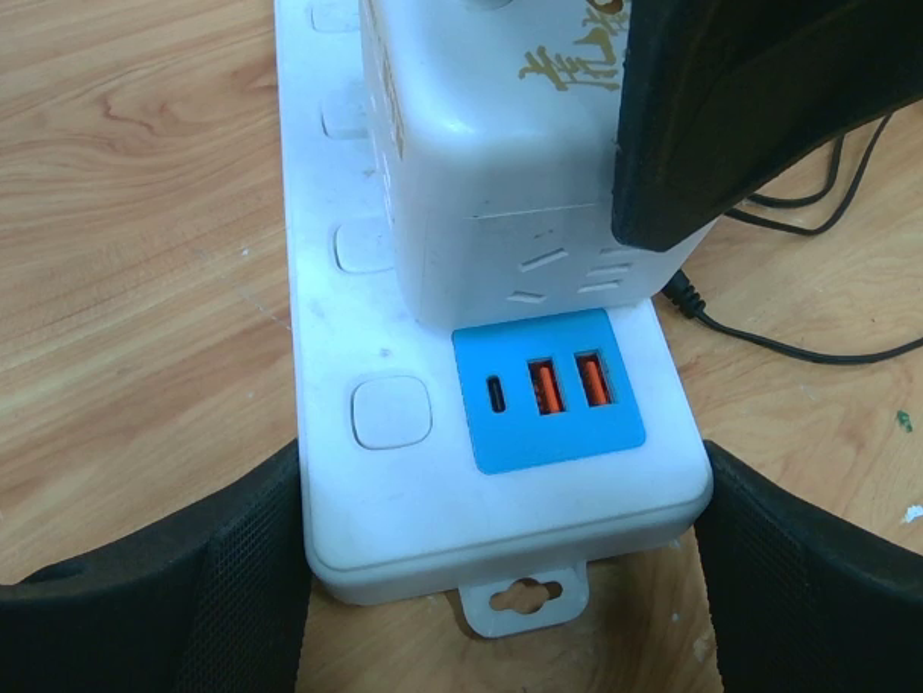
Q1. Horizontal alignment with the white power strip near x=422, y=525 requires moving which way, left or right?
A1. Left.

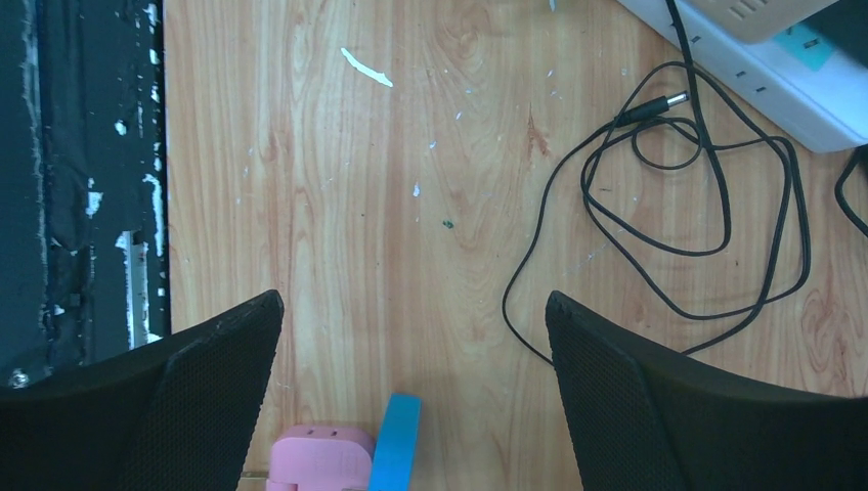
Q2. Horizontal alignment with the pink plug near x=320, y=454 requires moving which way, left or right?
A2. Left.

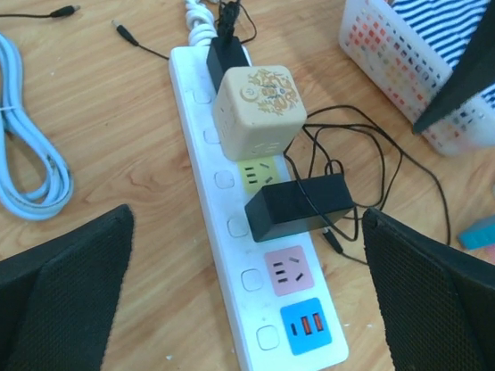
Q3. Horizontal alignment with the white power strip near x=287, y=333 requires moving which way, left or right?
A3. Right.

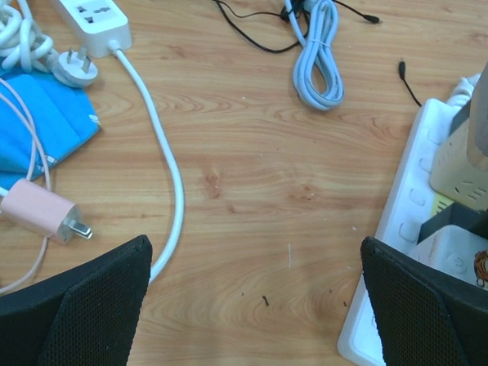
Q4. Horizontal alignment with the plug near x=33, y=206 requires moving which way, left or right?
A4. Left.

